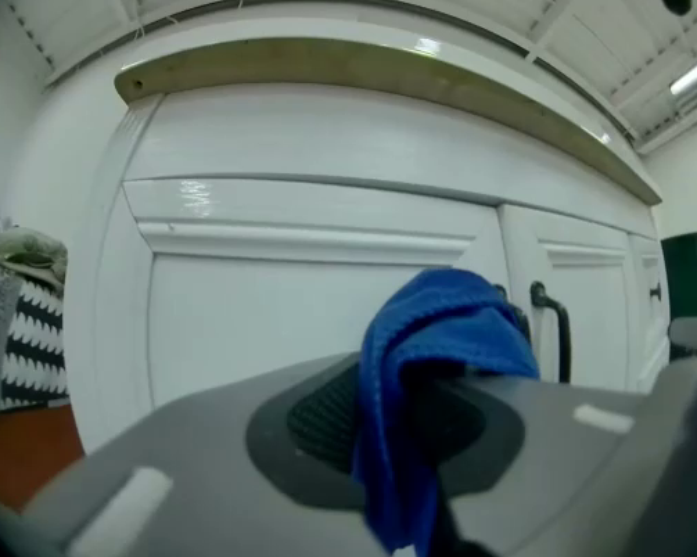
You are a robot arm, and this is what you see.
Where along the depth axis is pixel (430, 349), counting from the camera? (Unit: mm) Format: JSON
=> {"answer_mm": 83}
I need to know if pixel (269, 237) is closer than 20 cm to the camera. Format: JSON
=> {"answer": true}
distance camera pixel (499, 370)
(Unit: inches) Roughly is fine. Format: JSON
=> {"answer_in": 3}
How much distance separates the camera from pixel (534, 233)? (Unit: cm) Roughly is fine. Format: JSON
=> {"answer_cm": 13}
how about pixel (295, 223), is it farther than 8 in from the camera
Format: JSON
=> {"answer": false}
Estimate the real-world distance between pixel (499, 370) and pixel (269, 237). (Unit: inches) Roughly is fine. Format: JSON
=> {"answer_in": 5}
